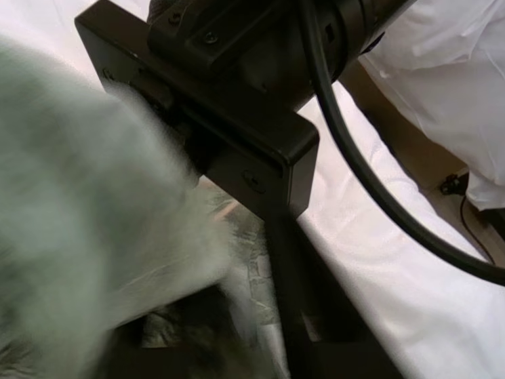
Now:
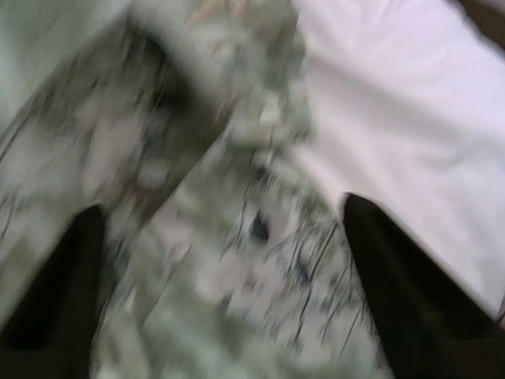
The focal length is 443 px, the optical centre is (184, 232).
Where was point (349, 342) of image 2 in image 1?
out of view
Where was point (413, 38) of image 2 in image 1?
[372, 212]
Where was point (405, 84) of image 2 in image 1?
[366, 259]
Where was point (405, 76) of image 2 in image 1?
[365, 250]
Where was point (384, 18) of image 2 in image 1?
[345, 193]
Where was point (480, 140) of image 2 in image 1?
[436, 317]
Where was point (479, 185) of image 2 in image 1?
[437, 362]
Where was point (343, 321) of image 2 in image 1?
out of view
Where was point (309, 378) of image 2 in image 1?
out of view
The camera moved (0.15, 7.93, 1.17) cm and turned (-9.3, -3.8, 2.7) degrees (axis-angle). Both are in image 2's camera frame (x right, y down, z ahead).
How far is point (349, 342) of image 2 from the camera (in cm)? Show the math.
In image 1: out of view, so can't triangulate
Depth by eye ≈ 29.7 cm
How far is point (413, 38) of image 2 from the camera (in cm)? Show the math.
In image 1: (372, 212)
Lens distortion: small
With the camera's turn undone = (372, 212) rotated by (9.3, 3.8, -2.7) degrees = (410, 127)
Disparity in y = 127 − 38 = 89 px
Pixels from centre = 127 − 232 = -105 px
Depth = (focal length × move down − pixels from centre × move ahead) / disparity = (443 × 7.93 − (-105) × 1.17) / 89 = (3512.99 − (-122.85)) / 89 = 3635.84 / 89 = 40.9 cm
